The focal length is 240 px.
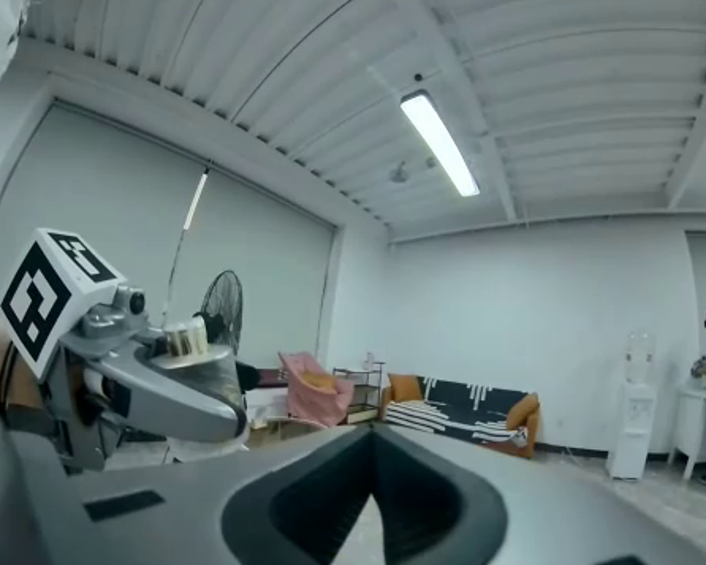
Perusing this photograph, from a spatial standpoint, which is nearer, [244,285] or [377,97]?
[377,97]

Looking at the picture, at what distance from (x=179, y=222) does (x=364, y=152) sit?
190.4 centimetres

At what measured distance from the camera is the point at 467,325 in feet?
9.13

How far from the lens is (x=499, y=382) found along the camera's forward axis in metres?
2.32

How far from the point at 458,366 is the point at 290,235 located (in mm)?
2657

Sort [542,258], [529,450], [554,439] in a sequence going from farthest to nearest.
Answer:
[542,258]
[554,439]
[529,450]

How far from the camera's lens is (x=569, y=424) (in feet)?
5.39

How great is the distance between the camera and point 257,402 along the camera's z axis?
7.075ft

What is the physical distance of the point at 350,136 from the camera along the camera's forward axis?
2.13m

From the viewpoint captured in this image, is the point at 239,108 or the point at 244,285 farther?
the point at 244,285

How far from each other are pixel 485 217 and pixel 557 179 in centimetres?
103.6

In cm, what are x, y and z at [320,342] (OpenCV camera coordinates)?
(-42.3, 76.5, 297.5)

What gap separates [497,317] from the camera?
8.378ft

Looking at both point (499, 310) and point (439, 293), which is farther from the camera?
point (439, 293)

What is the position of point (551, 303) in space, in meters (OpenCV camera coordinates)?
(2.250, 0.190, 2.164)

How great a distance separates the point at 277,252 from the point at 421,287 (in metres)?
2.03

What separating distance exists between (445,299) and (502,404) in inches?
60.00

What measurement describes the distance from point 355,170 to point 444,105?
1.24 meters

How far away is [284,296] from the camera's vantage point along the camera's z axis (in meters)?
2.74

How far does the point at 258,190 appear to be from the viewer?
8.412 feet

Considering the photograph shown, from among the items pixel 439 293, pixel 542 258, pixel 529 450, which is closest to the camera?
pixel 529 450

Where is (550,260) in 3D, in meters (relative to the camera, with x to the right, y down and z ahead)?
(2.323, -0.318, 2.287)

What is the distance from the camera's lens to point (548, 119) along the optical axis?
1.37 meters
